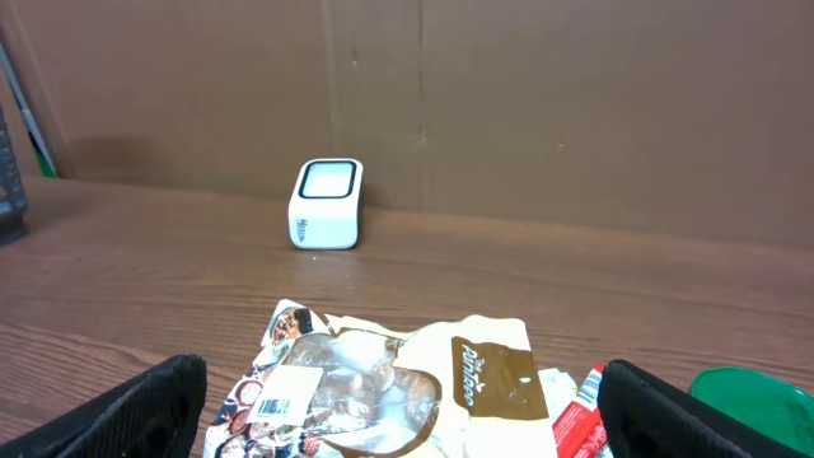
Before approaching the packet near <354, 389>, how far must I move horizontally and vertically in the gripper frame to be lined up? left 3.6 centimeters, down 15.6 centimeters
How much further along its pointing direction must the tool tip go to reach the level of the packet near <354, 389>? 14.7 centimeters
